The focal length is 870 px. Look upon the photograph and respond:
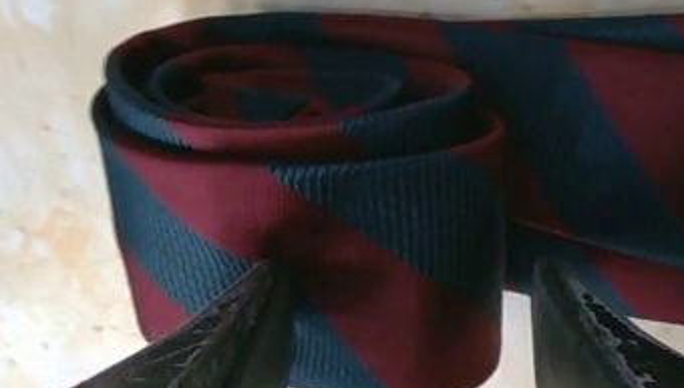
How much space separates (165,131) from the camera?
0.469ft

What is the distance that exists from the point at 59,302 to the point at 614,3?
0.19m

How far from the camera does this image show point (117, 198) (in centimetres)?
15.6

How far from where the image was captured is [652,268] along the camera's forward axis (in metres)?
0.15

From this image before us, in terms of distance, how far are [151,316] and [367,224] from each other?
5.0 cm

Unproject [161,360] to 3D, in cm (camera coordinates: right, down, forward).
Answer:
(-2.0, 1.9, 10.2)

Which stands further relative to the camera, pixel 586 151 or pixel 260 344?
pixel 586 151

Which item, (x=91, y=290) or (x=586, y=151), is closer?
(x=586, y=151)

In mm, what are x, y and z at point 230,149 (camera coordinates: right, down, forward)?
(-17, -7, 139)

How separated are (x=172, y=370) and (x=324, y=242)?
1.80 inches

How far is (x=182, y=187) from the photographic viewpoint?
0.465ft

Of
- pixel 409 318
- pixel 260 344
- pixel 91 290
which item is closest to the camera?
pixel 260 344

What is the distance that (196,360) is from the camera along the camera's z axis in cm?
10.0

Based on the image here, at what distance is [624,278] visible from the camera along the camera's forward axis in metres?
0.15

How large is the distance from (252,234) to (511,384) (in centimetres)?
7.8

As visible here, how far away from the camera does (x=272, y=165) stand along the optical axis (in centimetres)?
13.5

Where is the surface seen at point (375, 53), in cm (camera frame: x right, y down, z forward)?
(0.7, -2.7, 16.4)

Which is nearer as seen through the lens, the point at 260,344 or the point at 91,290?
the point at 260,344

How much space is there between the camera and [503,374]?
188 millimetres

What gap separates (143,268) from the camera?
15.7cm

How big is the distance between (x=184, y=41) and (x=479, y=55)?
0.06 m

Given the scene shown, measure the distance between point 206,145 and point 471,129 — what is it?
4.3 centimetres

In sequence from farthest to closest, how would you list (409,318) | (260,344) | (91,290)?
(91,290)
(409,318)
(260,344)
